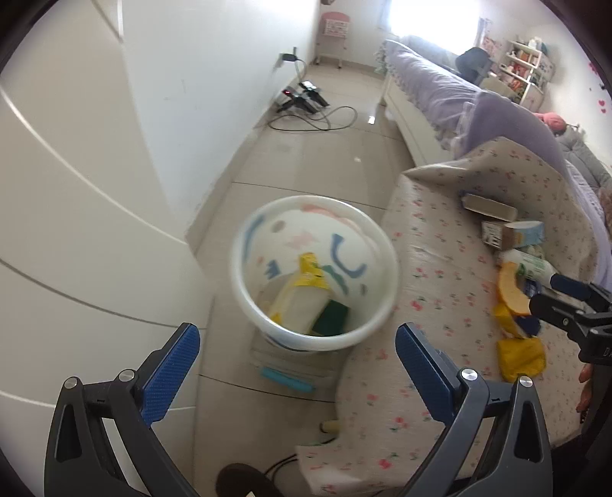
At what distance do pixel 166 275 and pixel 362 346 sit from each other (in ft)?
0.93

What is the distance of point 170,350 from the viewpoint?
7.7 centimetres

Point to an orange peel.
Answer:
[511,289]

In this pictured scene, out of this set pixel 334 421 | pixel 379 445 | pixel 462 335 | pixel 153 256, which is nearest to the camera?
pixel 379 445

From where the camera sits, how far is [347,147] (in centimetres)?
96.4

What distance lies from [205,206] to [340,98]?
4.390 ft

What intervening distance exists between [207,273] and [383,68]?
5.486 ft

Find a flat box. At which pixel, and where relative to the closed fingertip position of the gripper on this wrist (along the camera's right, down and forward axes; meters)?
(488, 207), offset (0.287, -0.112, 0.134)

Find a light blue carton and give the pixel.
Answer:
(515, 233)

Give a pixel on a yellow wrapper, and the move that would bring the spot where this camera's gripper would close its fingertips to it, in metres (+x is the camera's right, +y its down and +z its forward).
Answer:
[308, 273], offset (0.013, -0.013, 0.193)

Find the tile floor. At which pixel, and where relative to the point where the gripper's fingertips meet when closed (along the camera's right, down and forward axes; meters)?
(306,161), offset (0.030, -0.415, 0.738)

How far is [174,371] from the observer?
0.08m

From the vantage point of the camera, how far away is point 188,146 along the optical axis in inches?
17.71

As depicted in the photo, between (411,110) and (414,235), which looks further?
(411,110)

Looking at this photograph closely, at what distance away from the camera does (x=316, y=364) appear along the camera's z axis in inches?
14.19

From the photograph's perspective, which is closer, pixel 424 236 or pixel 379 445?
pixel 379 445

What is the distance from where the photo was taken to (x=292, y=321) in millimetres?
314

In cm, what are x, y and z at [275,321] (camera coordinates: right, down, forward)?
(-3.1, 8.5, 30.8)

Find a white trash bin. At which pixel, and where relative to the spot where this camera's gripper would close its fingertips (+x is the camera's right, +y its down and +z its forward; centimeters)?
(245,294), offset (-5.1, 0.1, 9.1)

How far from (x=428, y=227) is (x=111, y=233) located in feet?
1.22

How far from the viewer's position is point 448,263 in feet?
0.83

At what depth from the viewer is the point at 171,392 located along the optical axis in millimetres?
71

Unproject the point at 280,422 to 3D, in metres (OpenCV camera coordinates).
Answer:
(-0.038, 0.343, 0.402)
